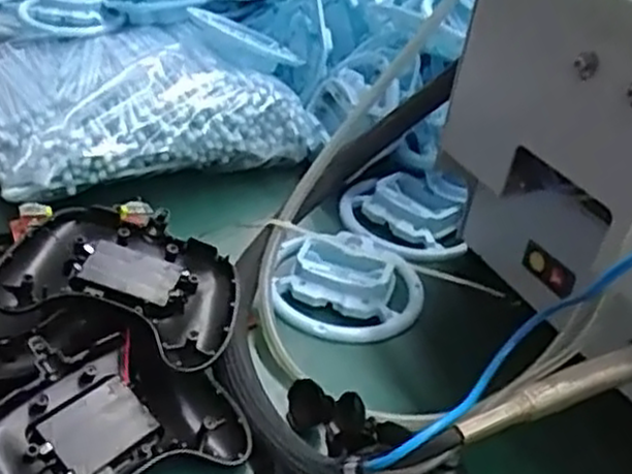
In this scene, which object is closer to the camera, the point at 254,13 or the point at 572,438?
the point at 572,438

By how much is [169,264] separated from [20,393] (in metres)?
0.112

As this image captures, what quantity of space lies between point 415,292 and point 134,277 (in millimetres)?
192

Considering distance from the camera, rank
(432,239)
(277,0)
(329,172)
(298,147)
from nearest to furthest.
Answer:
(329,172)
(432,239)
(298,147)
(277,0)

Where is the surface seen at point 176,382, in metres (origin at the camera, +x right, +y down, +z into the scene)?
(-0.072, 0.075, 0.388)

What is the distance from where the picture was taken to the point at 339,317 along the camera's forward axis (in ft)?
1.561

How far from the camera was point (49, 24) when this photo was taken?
73.9 centimetres

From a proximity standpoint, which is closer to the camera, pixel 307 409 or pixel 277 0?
pixel 307 409

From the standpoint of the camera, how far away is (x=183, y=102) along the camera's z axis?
1.843ft

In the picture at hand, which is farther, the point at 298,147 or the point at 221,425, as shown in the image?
the point at 298,147

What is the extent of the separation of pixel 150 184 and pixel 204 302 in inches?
7.59

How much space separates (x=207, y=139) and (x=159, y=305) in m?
0.195

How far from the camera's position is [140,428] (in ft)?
1.194

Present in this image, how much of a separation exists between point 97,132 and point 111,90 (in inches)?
1.85

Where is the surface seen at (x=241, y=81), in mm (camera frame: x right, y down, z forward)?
(-59, -121, 599)

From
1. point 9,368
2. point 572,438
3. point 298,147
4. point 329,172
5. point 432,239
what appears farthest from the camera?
point 298,147

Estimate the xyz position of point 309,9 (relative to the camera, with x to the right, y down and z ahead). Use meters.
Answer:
(-0.007, -0.194, 0.668)

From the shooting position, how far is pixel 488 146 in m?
0.438

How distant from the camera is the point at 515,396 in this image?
34.8cm

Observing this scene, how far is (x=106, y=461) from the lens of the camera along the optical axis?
1.135 feet

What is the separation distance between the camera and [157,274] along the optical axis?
415 millimetres

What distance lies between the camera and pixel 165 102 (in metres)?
0.557

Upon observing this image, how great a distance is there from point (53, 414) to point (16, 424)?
0.018 m
